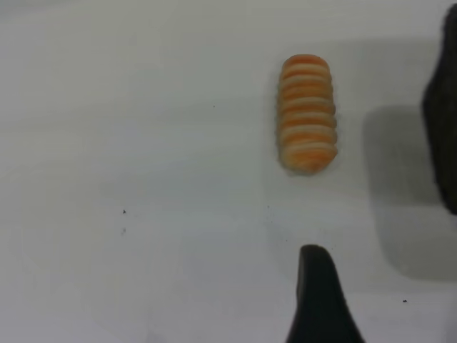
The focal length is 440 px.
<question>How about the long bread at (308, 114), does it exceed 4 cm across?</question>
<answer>Yes.</answer>
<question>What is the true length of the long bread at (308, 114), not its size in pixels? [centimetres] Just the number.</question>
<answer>14.5</answer>
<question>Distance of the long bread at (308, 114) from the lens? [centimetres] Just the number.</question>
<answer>47.9</answer>
